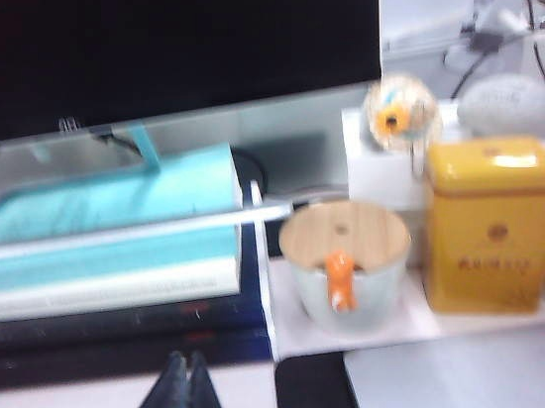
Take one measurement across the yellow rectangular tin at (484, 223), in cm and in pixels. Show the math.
Real size ≈ 14.5 cm
Endpoints: (484, 138), (484, 314)
Size in the image = 314 - 138 = 176 px
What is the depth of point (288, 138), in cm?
59.2
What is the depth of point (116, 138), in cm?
52.6
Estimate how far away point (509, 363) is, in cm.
30.3
